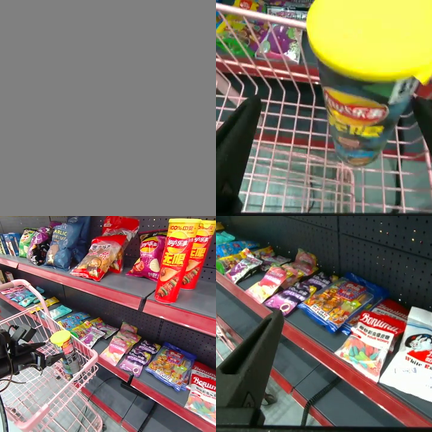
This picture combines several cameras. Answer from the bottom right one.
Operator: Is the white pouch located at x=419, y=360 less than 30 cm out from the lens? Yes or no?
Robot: No.
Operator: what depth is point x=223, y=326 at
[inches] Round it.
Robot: 44
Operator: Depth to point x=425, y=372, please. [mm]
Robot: 409
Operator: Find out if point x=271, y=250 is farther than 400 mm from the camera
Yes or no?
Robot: Yes.
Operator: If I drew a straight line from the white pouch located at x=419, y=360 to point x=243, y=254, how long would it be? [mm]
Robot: 859
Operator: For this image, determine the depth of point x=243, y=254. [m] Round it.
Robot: 0.93
